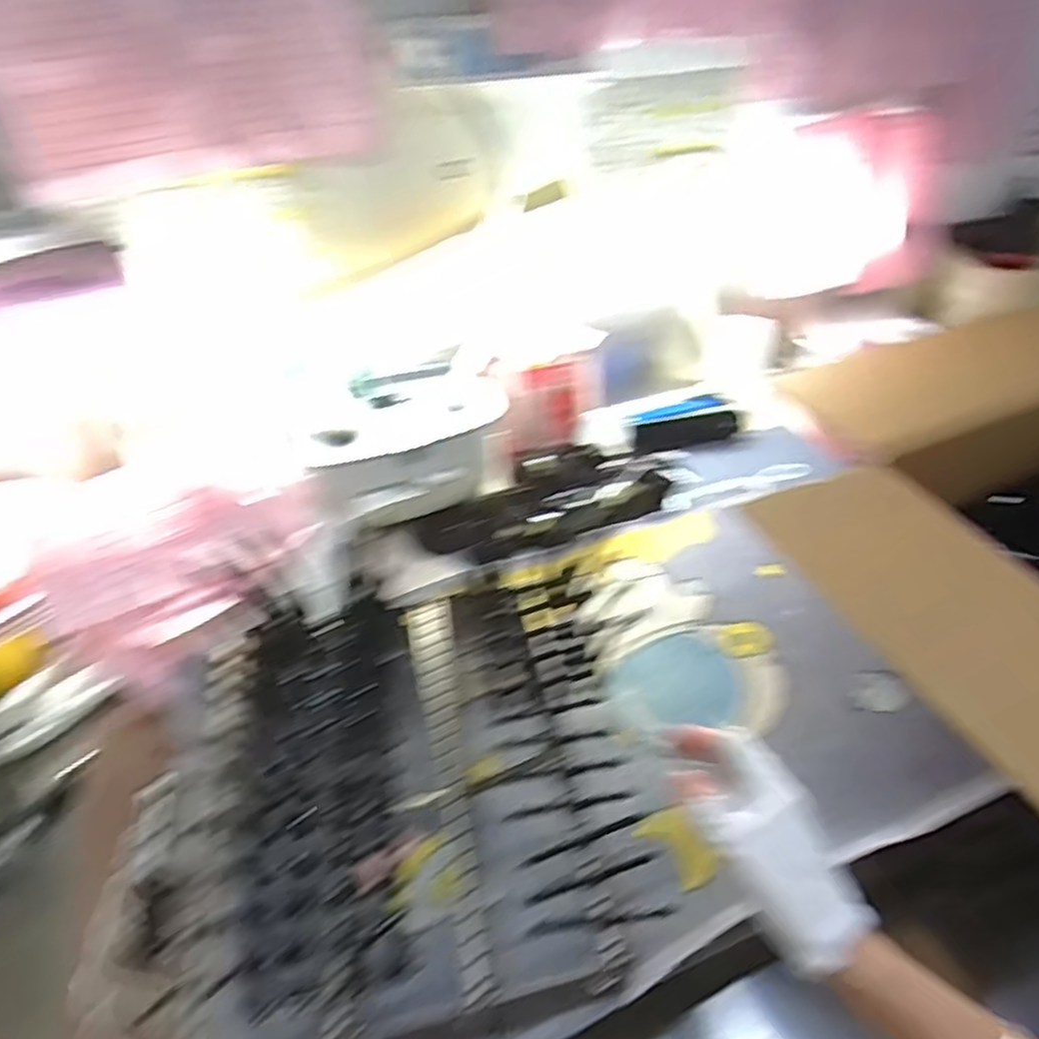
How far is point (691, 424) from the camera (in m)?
0.894
